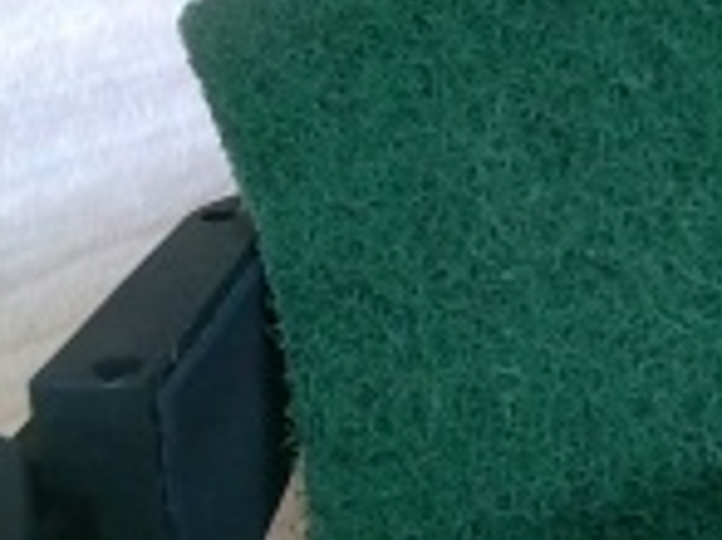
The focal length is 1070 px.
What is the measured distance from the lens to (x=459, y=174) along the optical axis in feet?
0.237

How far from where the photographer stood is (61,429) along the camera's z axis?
7.3cm

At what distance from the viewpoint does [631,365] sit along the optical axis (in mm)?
71

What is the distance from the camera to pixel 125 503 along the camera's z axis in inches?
2.92

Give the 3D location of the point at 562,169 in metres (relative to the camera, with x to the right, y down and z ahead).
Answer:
(0.014, -0.007, 0.071)

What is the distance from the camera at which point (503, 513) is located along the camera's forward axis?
0.244 feet

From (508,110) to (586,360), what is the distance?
1.8 cm

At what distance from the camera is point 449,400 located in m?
0.075

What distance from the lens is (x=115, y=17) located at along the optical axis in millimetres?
173

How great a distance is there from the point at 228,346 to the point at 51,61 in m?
0.107

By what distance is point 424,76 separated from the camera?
72mm

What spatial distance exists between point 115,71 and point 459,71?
11.2cm

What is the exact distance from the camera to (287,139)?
0.249 feet

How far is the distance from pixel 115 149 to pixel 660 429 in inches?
4.66

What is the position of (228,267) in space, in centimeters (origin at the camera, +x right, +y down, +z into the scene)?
(-1.0, 0.0, 8.5)

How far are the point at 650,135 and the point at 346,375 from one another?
2.7cm

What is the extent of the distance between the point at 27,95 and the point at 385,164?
0.114 metres

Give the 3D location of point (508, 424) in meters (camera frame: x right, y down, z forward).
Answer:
(0.010, 0.011, 0.074)
